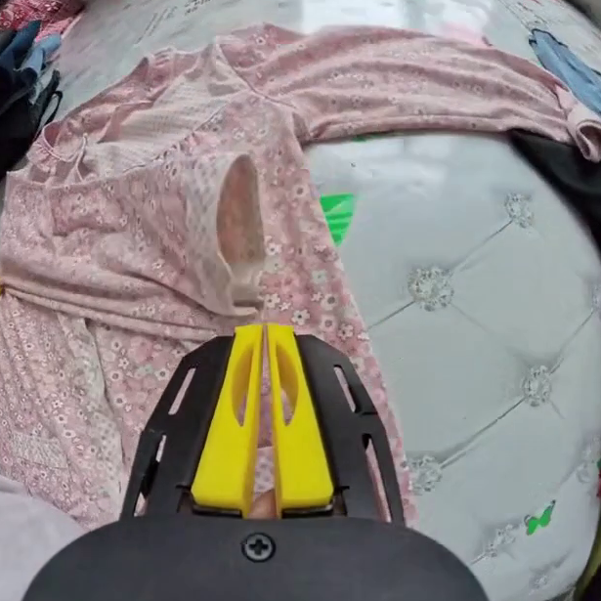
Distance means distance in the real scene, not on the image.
line length point 450,425 to point 408,236	13.5 centimeters.
point 460,147 depth (from camera)	21.0 centimeters.
point 86,316 distance from lens	21.1 centimeters.
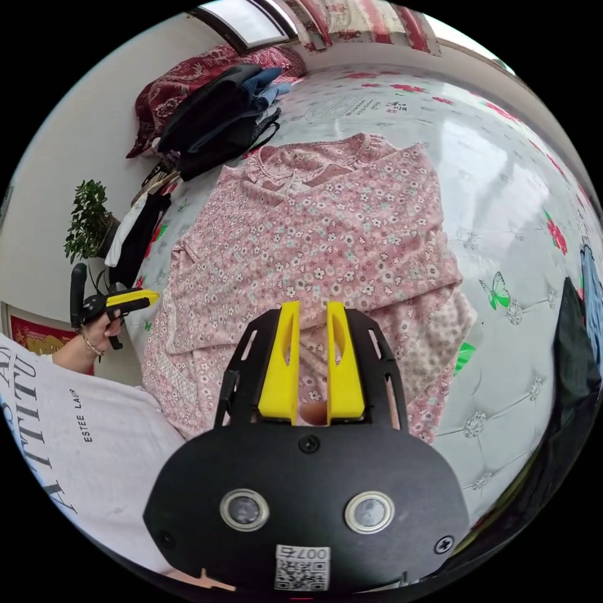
line length point 220,290 to point 299,226	14.4 centimeters.
point 287,375 depth (from camera)	7.2 centimeters.
point 235,212 distance from lens	29.3 centimeters.
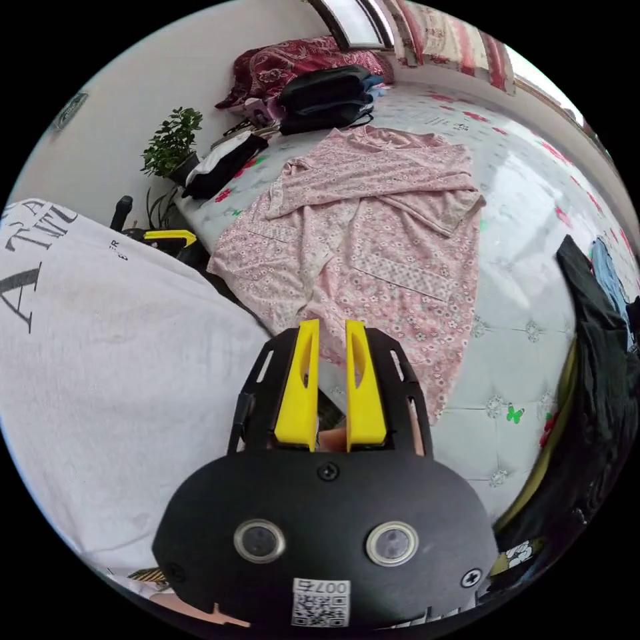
line length point 397,417 to point 366,315	20.7 centimeters.
point 235,222 depth (from camera)	42.4 centimeters.
point 366,315 distance from lens	25.9 centimeters.
